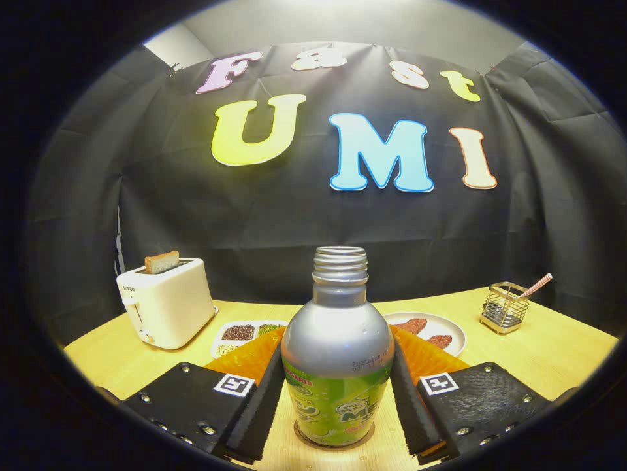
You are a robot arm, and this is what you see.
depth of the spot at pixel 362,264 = 102 mm
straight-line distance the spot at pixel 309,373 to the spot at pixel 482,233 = 769 mm
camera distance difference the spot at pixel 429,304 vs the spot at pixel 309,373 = 373 mm
